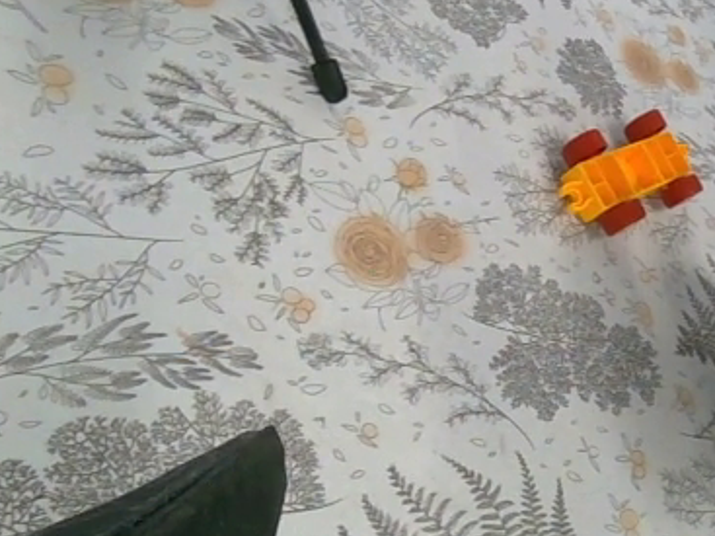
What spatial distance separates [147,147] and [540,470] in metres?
0.242

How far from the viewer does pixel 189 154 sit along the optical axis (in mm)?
413

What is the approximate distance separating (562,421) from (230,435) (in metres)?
0.175

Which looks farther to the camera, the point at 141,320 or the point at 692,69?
the point at 692,69

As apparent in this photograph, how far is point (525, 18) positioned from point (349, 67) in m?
0.148

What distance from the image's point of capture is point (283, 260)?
0.409 metres

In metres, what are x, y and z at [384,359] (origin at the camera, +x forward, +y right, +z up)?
(0.409, 0.014, -0.044)

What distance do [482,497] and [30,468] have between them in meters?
0.194

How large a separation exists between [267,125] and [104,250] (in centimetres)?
10.5

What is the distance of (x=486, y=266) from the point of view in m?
0.457

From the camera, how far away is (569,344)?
0.459m

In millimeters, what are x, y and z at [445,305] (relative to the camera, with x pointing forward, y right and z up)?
(435, 46, -19)

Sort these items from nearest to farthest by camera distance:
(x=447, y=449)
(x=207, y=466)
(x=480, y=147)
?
(x=207, y=466), (x=447, y=449), (x=480, y=147)

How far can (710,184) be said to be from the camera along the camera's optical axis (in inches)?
22.42

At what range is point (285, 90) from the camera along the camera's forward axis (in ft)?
1.476

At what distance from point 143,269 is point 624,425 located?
10.33 inches

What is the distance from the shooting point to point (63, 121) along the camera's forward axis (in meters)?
0.395

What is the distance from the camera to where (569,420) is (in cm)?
43.8

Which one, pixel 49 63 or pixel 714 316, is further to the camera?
pixel 714 316

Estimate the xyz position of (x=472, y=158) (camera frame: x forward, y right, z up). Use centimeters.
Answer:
(48.3, 6.7, 6.2)

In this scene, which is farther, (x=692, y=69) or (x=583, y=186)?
(x=692, y=69)

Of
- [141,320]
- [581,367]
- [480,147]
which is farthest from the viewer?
[480,147]

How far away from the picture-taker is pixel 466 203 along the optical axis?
468 millimetres
